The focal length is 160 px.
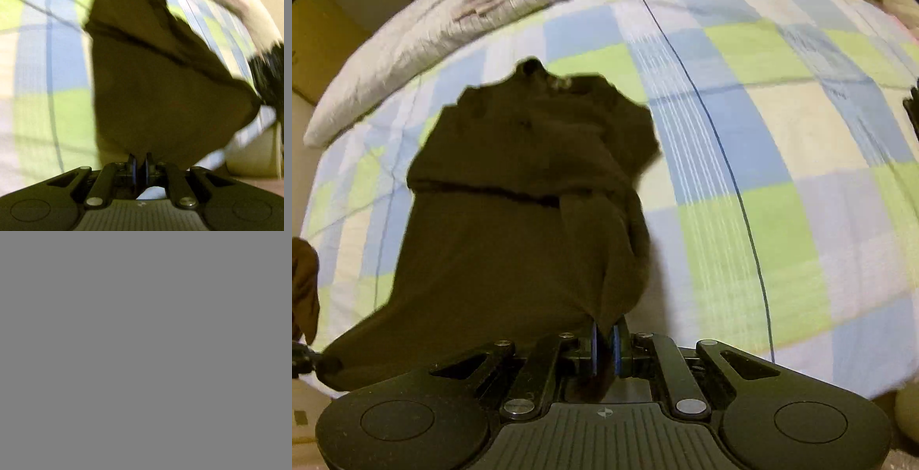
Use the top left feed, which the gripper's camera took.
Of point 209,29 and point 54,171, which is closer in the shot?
point 54,171

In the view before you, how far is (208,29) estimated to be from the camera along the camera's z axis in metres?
0.585

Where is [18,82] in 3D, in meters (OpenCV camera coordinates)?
(-0.236, -0.066, 0.233)

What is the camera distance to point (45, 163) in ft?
0.773

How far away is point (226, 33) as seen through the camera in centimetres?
67.9

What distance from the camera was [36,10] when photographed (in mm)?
267

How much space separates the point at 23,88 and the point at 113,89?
182 mm

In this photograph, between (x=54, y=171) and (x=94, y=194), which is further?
(x=54, y=171)

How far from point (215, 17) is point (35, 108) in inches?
34.11

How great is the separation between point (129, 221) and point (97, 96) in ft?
0.909

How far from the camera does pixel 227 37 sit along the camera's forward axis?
0.666 m

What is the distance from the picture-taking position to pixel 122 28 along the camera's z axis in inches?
13.47

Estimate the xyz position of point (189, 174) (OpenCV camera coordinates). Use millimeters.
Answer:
(29, 36, 90)

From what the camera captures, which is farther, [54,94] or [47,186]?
[54,94]

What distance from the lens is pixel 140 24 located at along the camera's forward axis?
369 millimetres

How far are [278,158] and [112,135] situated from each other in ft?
4.001

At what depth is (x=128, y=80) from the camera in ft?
1.067

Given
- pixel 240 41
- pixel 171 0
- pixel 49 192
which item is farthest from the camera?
pixel 240 41

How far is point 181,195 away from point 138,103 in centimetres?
26.5

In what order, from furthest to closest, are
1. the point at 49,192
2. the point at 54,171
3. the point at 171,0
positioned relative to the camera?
the point at 171,0 > the point at 54,171 > the point at 49,192

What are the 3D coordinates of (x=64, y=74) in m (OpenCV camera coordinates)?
(-0.152, -0.082, 0.281)

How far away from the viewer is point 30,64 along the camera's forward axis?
250 millimetres

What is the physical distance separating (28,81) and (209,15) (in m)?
0.807
